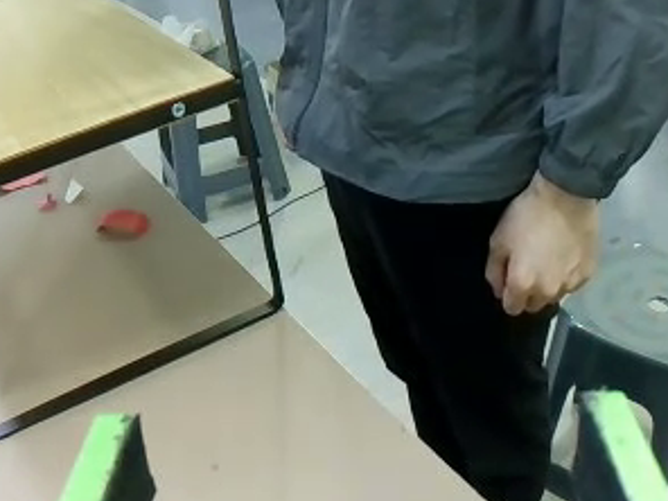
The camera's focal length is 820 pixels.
- the dark stool at (x=655, y=317) distance from lens: 112.1 centimeters
- the shelf at (x=34, y=68) range from camera: 51.9 centimeters
- the spot at pixel (x=635, y=125) camera depth: 49.4 centimeters
- the spot at pixel (x=12, y=484) observed depth: 42.9 centimeters
- direct distance the dark stool at (x=655, y=317)–the spot at pixel (x=204, y=495): 88.7 centimeters
